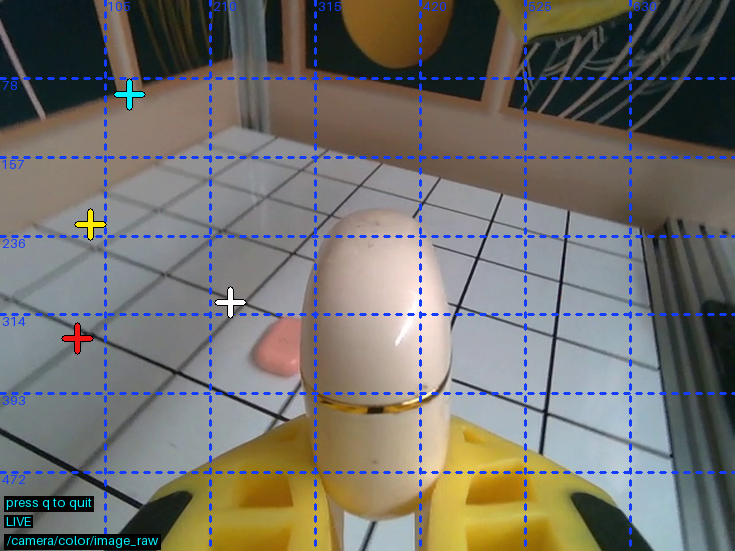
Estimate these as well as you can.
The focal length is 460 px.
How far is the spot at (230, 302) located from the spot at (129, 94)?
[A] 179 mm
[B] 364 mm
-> B
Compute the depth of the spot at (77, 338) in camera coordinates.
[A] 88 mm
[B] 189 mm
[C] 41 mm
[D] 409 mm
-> D
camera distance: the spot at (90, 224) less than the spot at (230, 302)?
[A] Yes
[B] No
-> B
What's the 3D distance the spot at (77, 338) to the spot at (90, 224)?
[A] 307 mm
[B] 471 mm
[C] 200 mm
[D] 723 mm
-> C
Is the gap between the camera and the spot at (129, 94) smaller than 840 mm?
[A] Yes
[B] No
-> A
